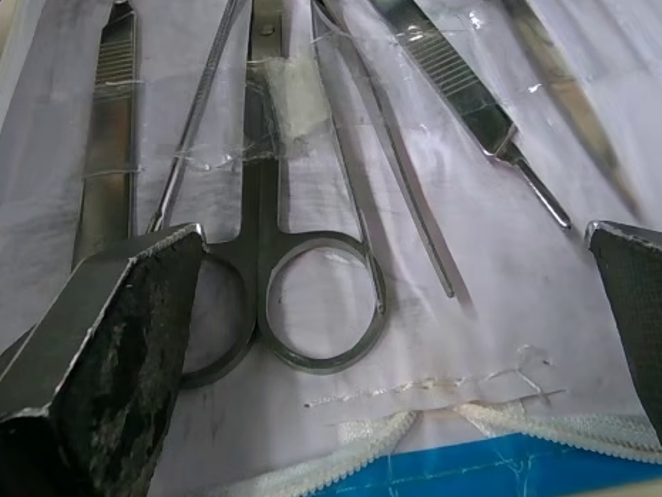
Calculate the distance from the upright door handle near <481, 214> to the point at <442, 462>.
not found
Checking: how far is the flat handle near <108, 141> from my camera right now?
0.121 m
